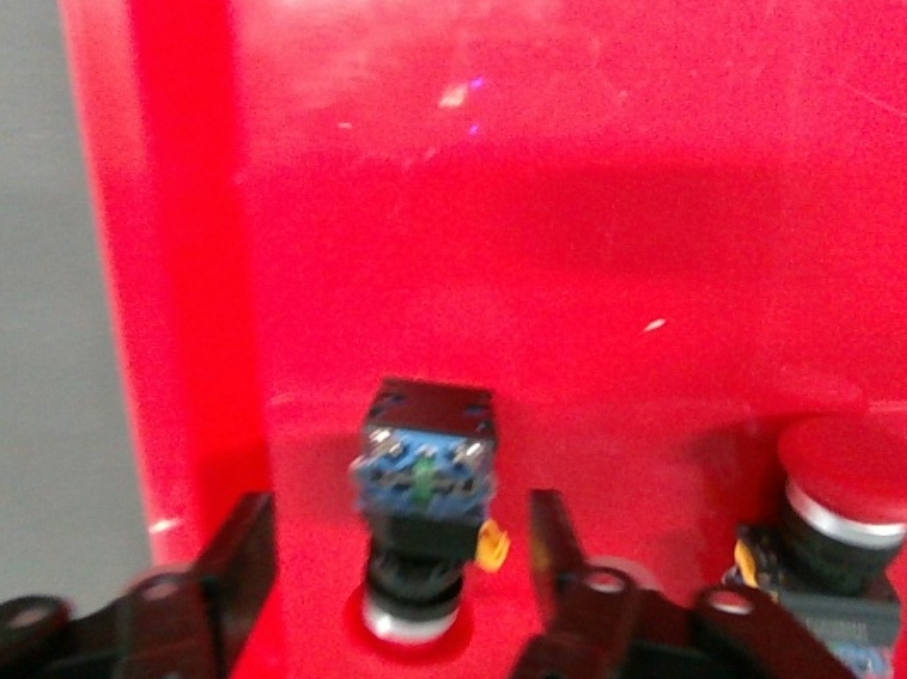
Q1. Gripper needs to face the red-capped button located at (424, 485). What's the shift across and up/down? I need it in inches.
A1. 0.2 to the right; 0.6 up

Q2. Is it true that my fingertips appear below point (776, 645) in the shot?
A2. no

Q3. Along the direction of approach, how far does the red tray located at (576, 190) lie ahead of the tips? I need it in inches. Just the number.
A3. 0.4

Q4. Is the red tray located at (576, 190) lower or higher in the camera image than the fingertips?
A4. higher

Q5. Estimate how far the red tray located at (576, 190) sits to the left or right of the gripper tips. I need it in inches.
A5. 1.7 to the right

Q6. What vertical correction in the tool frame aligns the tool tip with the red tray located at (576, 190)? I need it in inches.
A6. 3.5 up

